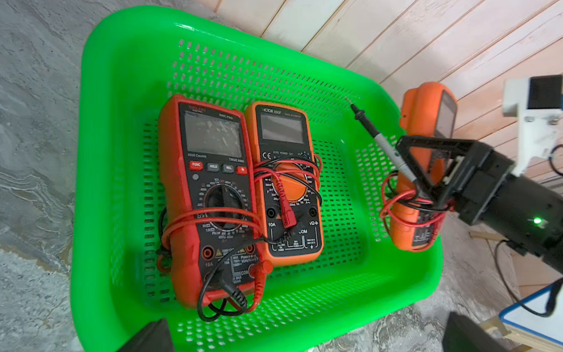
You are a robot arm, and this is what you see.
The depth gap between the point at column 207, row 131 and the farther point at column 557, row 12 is eighty-two millimetres.
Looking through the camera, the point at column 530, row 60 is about four hundred twenty-two millimetres away.
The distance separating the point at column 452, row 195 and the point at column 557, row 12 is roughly three hundred thirty-two millimetres.
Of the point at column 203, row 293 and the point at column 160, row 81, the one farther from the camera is the point at column 160, row 81.
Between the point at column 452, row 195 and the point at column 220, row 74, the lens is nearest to the point at column 452, row 195.
